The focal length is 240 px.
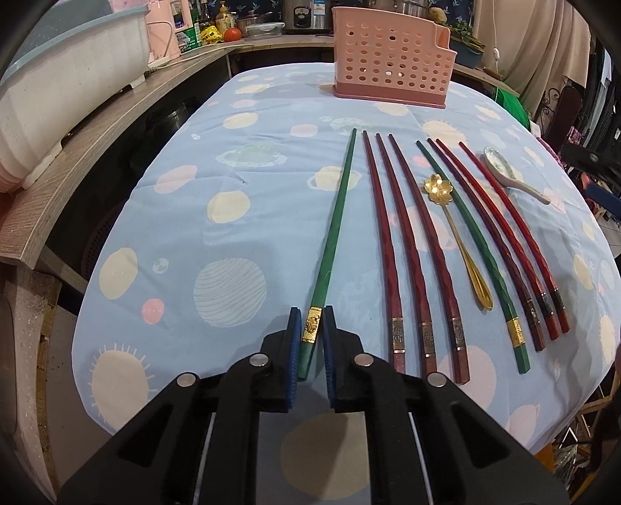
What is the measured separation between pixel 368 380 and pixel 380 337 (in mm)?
60

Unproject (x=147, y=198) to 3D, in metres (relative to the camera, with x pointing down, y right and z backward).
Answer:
(-0.052, -0.160, -0.190)

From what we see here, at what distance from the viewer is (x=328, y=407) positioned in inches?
4.01

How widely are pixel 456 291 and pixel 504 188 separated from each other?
0.159 m

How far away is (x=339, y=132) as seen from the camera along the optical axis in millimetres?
234

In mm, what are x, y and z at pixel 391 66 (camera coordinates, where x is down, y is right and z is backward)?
(-261, 112, -247)

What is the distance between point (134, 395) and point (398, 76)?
0.447 meters

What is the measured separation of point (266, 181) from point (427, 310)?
0.155 metres

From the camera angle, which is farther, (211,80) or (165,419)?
(211,80)

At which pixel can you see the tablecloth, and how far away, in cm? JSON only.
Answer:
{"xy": [186, 217], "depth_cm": 17.2}

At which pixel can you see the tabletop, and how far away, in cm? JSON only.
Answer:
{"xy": [174, 241], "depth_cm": 16.0}

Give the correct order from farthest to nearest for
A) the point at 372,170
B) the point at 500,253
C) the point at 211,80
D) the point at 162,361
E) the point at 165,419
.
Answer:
the point at 211,80 > the point at 372,170 > the point at 500,253 > the point at 162,361 > the point at 165,419

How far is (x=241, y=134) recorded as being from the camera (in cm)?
23.9

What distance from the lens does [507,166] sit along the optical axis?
0.206m

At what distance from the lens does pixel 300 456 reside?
87 millimetres

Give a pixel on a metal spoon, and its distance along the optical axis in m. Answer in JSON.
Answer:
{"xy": [454, 229], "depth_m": 0.160}

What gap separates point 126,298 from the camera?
134 millimetres

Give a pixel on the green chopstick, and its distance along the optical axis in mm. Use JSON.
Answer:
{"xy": [334, 241], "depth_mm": 155}

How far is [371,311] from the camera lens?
13.0 cm

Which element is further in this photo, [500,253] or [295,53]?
[295,53]

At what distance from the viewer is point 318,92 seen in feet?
1.017
